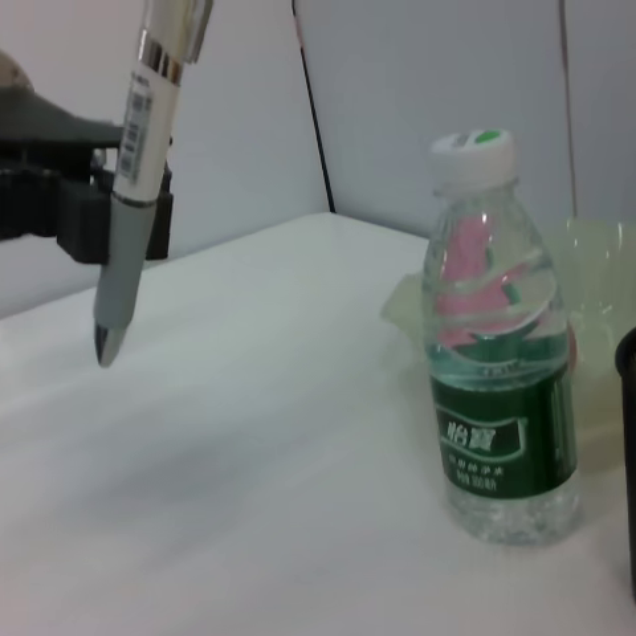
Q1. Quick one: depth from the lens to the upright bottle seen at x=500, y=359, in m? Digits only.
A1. 0.324

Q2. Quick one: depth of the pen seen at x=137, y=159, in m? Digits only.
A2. 0.304

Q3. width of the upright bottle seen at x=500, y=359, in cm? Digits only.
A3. 6.0

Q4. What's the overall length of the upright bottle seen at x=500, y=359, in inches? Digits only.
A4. 7.1

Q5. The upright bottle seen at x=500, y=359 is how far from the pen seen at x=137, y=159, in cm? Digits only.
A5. 16.3

